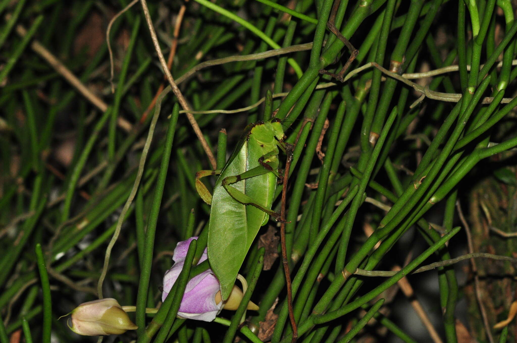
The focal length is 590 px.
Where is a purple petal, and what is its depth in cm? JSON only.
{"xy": [194, 288], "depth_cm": 18.7}
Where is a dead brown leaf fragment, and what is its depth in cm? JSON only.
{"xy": [321, 141], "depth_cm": 21.6}
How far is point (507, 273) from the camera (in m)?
0.27
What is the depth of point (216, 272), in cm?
18.5
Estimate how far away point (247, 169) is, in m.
0.20
